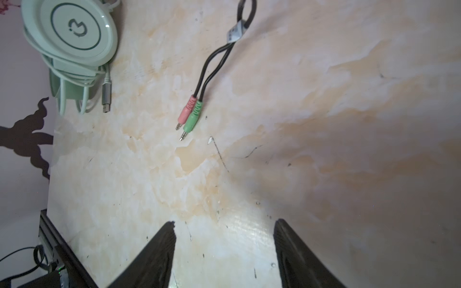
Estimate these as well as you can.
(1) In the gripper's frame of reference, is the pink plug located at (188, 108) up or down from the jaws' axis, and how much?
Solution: Up by 3.9 cm
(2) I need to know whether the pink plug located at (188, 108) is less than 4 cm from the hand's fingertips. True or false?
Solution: False
